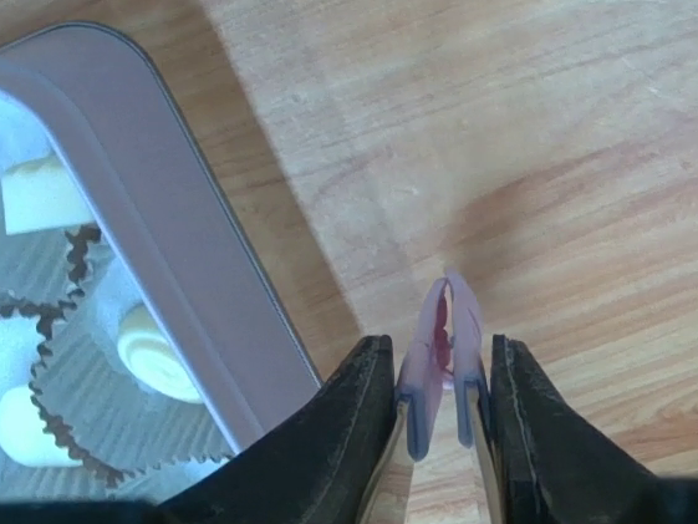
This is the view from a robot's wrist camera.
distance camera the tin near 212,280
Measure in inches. It's roughly 8.4 in from the lens.
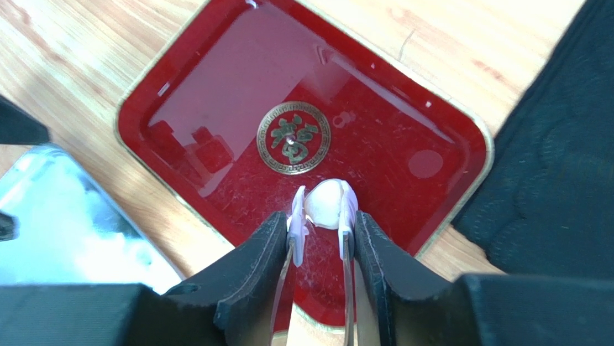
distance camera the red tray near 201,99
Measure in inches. It's roughly 11.1 in from the lens.
